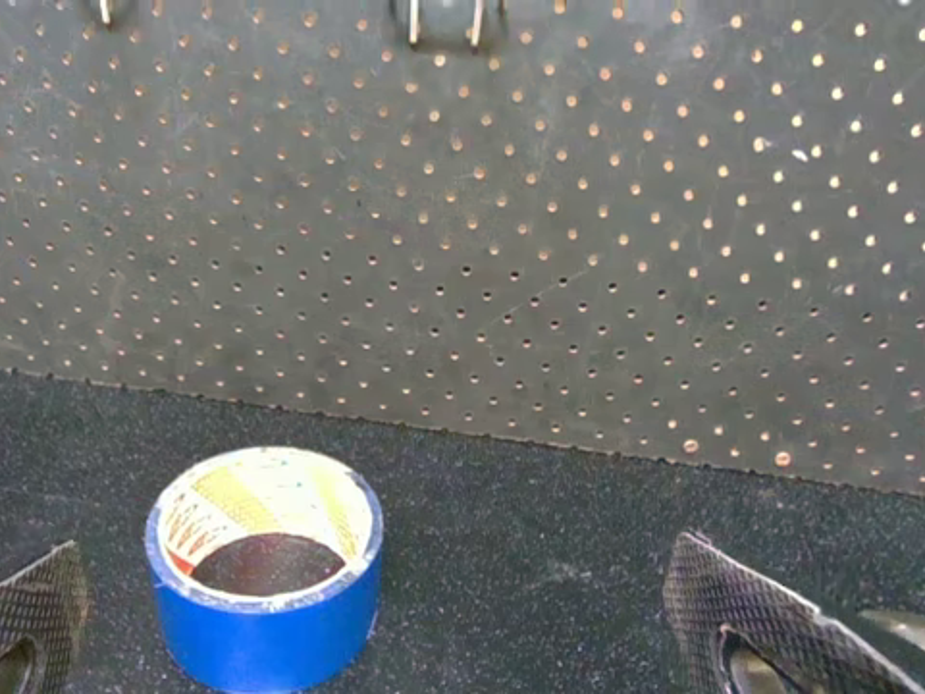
Question: Would moving the gripper 4 centimeters in its pointing direction leave it still before the blue tape roll near <251, 644>?
Answer: yes

Question: Would moving the gripper 16 centimeters in its pointing direction leave it still before the pegboard near <606, 234>?
Answer: yes

Question: To grab the pegboard near <606, 234>, do I steer left or right?
Answer: right

